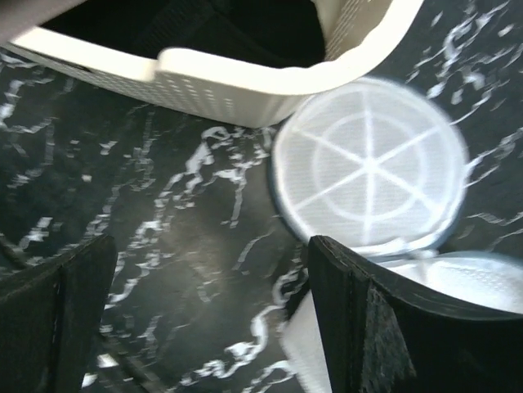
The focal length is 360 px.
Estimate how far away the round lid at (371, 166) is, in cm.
29.5
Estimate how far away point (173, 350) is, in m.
0.331
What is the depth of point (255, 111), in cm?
21.9
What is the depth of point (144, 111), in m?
0.318
